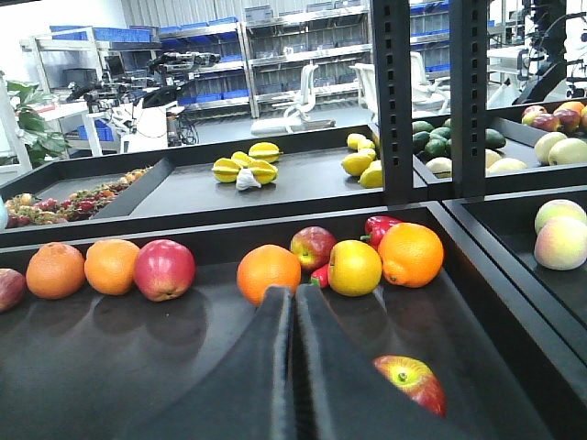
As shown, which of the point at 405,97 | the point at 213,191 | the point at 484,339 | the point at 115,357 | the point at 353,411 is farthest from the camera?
the point at 213,191

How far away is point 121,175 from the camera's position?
62.88 inches

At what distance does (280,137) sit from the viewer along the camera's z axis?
1.566 m

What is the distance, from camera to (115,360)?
60.7cm

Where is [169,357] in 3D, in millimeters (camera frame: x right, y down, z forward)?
(-161, 201, 599)

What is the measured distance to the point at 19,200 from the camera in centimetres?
133.0

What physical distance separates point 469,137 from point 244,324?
48.8 cm

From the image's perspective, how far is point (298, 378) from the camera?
9.9cm

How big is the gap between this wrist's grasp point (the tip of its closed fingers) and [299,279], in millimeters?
564

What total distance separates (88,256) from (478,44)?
0.727m

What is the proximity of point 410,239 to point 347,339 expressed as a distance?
588mm

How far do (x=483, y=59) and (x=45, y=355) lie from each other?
794 millimetres

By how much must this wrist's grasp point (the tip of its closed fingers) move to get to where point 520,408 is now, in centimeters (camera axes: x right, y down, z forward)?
(22.3, 16.9, 32.5)

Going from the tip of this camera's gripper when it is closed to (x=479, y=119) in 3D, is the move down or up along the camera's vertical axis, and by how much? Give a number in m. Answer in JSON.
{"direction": "up", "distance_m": 0.174}

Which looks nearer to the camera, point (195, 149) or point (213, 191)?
point (213, 191)

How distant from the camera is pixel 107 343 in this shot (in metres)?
0.648

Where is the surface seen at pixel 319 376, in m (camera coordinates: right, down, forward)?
(0.005, 0.028, 0.075)

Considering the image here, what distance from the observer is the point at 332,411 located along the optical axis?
2.52 inches

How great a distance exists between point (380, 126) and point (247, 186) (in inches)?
21.08

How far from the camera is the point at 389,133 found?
79.0 centimetres

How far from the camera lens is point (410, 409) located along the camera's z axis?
0.216 ft

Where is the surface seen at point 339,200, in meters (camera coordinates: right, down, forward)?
(0.097, -0.009, 0.911)

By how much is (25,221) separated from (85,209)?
159 millimetres

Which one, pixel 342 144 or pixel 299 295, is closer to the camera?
pixel 299 295

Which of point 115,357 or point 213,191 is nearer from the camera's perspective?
point 115,357

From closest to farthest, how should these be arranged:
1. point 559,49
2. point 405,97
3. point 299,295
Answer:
point 299,295 → point 405,97 → point 559,49

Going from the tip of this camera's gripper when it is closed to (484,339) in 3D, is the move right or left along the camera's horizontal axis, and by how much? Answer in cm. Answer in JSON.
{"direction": "right", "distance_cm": 23.2}
